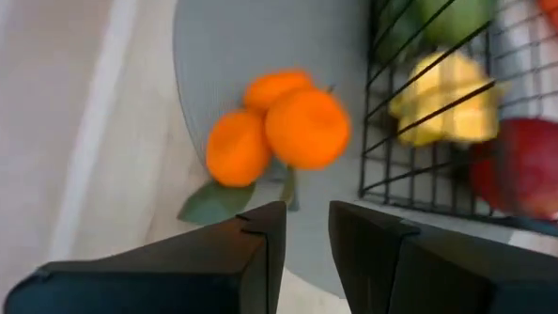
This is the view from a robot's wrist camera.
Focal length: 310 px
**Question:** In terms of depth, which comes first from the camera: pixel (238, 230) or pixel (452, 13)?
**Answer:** pixel (238, 230)

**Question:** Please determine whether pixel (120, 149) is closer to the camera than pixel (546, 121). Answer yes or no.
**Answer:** yes

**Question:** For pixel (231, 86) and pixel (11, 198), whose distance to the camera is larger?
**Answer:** pixel (231, 86)

